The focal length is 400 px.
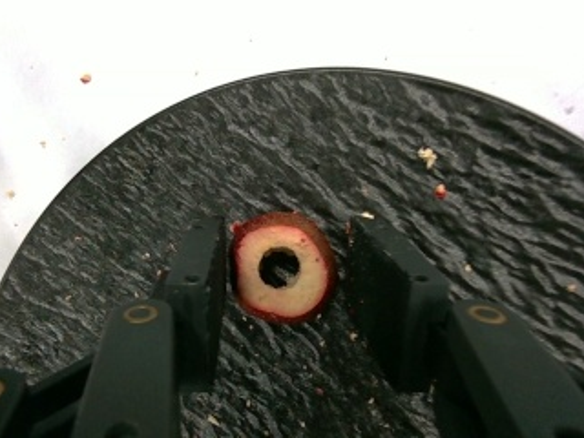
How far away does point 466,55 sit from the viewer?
13.7 centimetres

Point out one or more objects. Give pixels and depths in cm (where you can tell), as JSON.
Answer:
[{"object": "cored red fruit ring", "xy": [296, 296]}, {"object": "black textured plate", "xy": [415, 117], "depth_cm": 11.4}]

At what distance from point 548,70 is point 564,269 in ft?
0.217

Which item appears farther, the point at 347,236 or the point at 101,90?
the point at 101,90

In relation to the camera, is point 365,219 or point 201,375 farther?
point 365,219

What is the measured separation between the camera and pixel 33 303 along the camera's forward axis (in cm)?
11.8

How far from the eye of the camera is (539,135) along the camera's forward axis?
0.108 meters

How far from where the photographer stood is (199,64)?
0.490 feet

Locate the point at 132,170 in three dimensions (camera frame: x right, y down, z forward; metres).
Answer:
(-0.051, -0.015, 0.122)

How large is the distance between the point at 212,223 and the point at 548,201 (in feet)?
0.282

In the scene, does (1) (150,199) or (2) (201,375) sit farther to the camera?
(1) (150,199)

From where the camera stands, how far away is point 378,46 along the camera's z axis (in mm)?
142

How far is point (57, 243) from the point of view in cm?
12.0

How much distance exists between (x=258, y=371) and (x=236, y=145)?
69 mm

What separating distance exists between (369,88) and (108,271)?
3.84 inches

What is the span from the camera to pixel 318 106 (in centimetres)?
11.8

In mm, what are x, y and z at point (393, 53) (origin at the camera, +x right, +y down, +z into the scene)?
(35, -57, 141)

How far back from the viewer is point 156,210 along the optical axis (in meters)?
0.123
